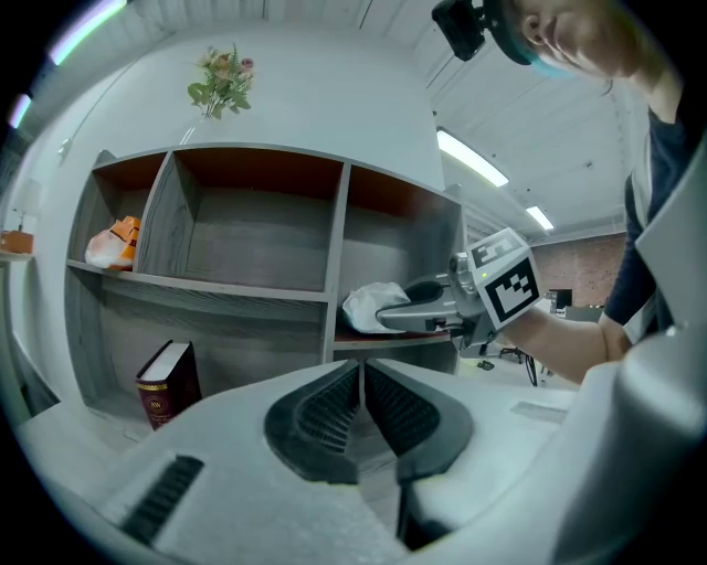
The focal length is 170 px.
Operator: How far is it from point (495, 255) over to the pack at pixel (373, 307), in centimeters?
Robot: That's roughly 15.7 centimeters.
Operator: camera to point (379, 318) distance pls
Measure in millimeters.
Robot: Roughly 213 millimeters.
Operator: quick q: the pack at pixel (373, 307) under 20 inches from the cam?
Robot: Yes.
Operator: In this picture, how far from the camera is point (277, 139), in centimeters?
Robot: Somewhere near 31.8 centimeters.
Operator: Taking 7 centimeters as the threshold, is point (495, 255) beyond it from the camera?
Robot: Yes.
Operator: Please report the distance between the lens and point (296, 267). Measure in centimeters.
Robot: Around 33.2 centimeters.
